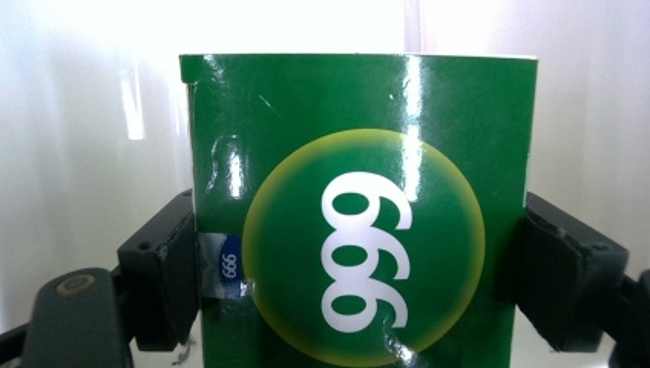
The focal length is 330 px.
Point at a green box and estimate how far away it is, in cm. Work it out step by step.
Pixel: (359, 149)
Endpoints: (197, 210), (524, 212)
Size in the image = sqrt((524 - 197)^2 + (212 - 210)^2) = 327 px
Actual size ≈ 7.6 cm
Distance from the camera = focal length * actual size / size in the image = 330 * 7.6 / 327 = 7.7 cm
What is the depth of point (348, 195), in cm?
7.5
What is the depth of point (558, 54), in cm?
22.9
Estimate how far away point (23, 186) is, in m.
0.18
